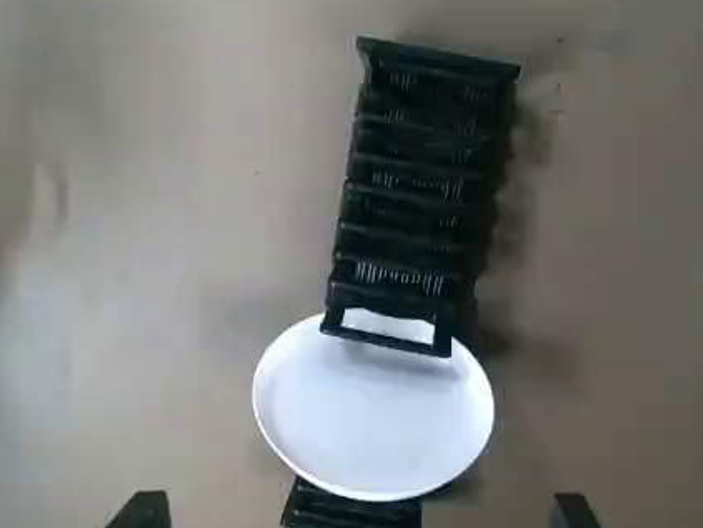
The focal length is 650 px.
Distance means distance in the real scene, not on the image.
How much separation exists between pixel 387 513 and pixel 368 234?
9.51 inches

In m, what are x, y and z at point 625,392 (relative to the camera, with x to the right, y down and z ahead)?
(0.251, 0.117, 0.569)

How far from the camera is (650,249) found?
542mm

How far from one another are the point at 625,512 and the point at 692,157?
33.5cm

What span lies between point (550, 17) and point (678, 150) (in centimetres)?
15.5

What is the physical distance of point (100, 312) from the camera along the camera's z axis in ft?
2.038

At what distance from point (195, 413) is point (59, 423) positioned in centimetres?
13.9

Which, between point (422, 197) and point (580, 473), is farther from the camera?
point (580, 473)

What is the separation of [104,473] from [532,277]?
18.10 inches

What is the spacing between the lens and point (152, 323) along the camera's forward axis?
2.023ft

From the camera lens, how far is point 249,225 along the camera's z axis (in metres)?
0.586

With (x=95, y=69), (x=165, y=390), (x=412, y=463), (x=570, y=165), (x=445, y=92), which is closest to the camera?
(x=412, y=463)

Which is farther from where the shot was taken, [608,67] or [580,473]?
[580,473]

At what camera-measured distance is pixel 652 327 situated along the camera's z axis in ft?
1.819

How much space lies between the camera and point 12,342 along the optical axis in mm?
639

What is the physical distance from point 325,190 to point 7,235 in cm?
30.1

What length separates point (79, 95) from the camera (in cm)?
58.4

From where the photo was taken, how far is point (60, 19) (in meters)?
0.572

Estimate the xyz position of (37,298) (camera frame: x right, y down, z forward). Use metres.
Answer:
(-0.294, 0.033, 0.627)

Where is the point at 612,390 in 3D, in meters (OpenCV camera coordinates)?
(0.239, 0.116, 0.570)

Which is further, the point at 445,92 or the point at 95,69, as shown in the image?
the point at 95,69

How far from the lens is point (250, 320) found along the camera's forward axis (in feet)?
1.979

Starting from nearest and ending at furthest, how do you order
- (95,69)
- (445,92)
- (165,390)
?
(445,92), (95,69), (165,390)
